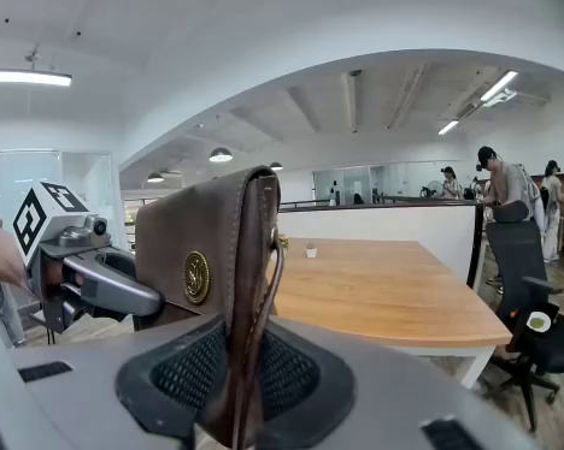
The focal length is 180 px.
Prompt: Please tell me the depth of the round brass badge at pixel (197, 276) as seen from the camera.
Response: Roughly 0.4 ft

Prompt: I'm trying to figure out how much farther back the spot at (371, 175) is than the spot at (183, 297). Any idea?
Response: Roughly 20.5 ft

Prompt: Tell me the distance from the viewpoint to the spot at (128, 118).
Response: Roughly 7.5 ft

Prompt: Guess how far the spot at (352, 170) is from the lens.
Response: Roughly 21.8 ft

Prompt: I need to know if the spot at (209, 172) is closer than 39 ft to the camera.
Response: Yes

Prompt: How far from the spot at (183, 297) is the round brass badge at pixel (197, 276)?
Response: Roughly 0.1 ft

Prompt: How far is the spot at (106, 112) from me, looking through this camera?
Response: Roughly 6.6 ft

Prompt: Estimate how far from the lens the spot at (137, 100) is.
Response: Roughly 7.0 ft

